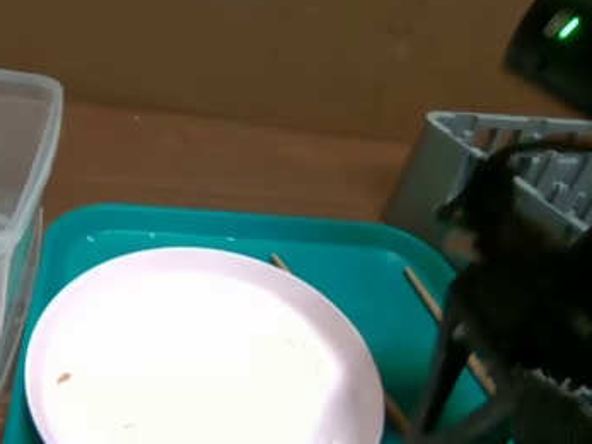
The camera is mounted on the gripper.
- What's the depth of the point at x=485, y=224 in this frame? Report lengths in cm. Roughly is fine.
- 26 cm.
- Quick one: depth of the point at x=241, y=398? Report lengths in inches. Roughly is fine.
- 12 in.
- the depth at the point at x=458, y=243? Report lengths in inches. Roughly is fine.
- 18 in.
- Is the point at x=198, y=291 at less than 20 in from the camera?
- Yes.
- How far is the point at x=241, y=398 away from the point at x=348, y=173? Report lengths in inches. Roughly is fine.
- 13 in.
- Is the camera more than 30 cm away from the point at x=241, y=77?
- Yes.
